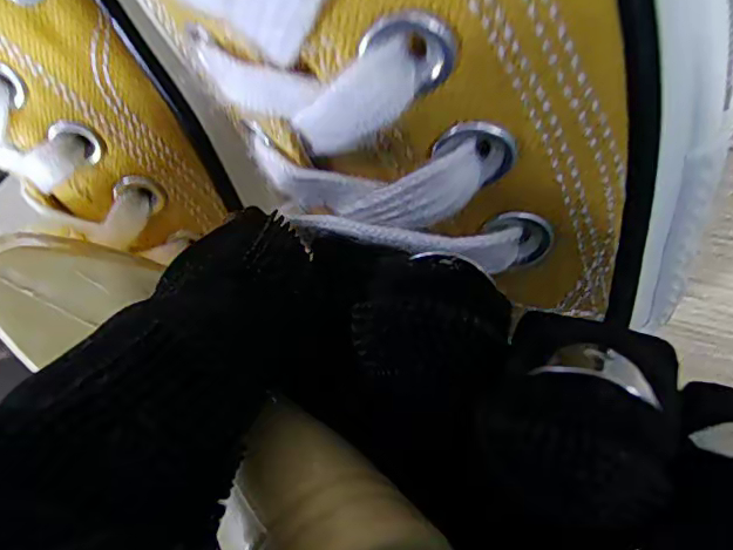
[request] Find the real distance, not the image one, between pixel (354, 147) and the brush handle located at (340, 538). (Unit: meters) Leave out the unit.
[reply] 0.048
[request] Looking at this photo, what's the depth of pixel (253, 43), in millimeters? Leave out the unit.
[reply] 76
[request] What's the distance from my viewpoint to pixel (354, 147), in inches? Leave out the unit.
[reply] 3.3
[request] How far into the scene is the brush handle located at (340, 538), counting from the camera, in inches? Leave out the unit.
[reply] 2.7
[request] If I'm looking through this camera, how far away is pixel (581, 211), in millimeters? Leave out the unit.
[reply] 93
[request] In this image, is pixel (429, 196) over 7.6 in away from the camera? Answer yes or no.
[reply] No
